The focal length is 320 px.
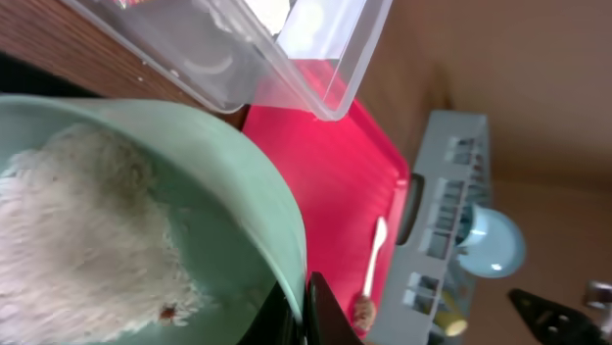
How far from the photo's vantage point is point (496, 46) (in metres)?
0.577

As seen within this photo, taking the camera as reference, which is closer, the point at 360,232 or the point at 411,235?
the point at 360,232

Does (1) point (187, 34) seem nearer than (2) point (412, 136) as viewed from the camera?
Yes

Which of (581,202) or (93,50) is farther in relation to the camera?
(581,202)

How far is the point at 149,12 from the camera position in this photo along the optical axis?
184 mm

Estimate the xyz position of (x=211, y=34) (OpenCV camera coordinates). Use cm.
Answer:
(-6.6, -9.6, 22.1)

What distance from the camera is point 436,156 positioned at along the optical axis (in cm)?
62.5

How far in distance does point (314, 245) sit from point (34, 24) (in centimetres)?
30.7

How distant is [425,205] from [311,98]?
0.497 m

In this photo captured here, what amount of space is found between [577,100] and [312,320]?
81.9 centimetres

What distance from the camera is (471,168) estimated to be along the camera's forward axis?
585 millimetres

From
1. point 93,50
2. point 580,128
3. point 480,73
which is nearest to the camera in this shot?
point 93,50

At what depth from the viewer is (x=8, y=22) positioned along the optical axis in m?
0.143

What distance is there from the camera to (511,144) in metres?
0.866

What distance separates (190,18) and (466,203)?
659 mm

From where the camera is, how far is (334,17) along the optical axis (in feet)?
0.725

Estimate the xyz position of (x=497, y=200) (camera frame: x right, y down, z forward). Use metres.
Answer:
(0.647, 0.094, 1.067)

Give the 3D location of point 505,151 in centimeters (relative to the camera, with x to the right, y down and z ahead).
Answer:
(57.3, -6.0, 90.8)

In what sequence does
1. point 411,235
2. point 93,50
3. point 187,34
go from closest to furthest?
1. point 93,50
2. point 187,34
3. point 411,235

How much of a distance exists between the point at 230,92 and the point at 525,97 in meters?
0.696

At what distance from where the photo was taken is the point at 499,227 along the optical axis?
28.31 inches

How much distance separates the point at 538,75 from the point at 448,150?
225mm

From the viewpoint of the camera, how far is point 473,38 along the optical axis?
1.890 feet
